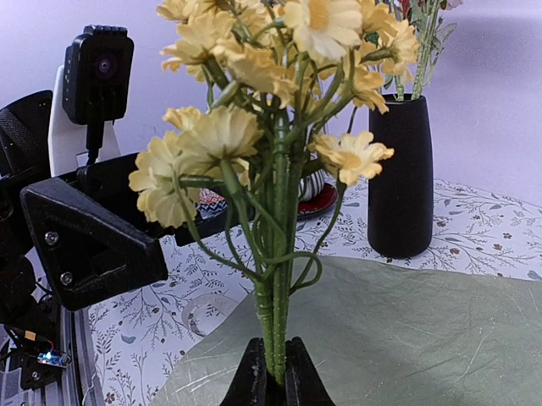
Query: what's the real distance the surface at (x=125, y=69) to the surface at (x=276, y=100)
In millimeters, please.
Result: About 124 mm.
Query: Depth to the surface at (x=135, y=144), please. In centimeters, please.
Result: About 54.0 cm.
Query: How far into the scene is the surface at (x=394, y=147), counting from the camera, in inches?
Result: About 12.3 in.
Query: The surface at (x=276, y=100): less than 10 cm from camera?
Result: Yes.
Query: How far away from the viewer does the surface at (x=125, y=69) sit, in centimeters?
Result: About 13.6 cm.
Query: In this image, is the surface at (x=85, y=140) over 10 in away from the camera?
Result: No.
